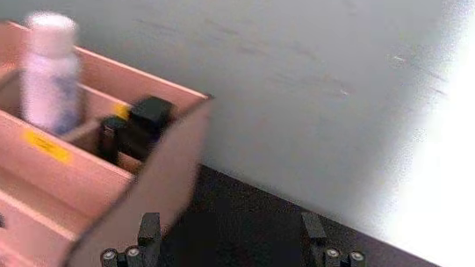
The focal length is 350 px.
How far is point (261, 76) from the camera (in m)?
0.419
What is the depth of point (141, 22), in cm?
45.8
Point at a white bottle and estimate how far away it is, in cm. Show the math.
Pixel: (52, 75)
Edges: (23, 73), (79, 73)
Size in pixels = 79 - 23 = 56 px
Actual size ≈ 4.4 cm
Distance from the camera = focal length · actual size / size in pixels = 350 · 4.4 / 56 = 27.5 cm
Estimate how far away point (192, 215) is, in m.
0.384
